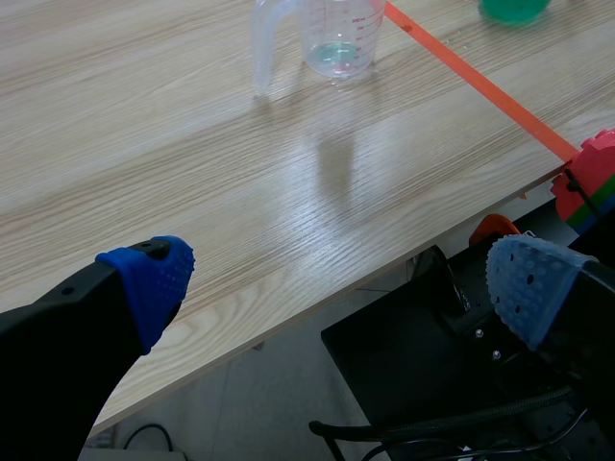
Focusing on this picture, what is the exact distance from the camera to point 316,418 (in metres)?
0.884

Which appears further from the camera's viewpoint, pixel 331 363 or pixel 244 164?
pixel 331 363

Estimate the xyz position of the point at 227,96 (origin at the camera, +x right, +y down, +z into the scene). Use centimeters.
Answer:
(-8.3, -14.1, 37.4)

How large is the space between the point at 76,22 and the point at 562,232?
0.693 meters

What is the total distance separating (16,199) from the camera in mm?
319

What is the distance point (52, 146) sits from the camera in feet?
1.145

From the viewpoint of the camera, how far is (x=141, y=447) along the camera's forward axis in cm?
87.2

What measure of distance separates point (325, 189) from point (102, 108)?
0.801 ft

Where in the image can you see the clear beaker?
(332, 39)

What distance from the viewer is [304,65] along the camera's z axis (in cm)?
39.4

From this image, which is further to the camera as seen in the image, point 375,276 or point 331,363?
point 331,363

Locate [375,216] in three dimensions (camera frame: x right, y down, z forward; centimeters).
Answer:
(5.1, -1.7, 29.9)

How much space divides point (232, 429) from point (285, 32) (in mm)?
836

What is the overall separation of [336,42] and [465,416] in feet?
1.327

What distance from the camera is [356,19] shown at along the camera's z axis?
12.77 inches

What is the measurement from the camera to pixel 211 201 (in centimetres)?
31.2

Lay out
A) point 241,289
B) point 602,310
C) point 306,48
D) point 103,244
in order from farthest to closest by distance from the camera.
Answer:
1. point 306,48
2. point 103,244
3. point 241,289
4. point 602,310

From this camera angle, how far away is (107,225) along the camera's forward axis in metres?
0.303
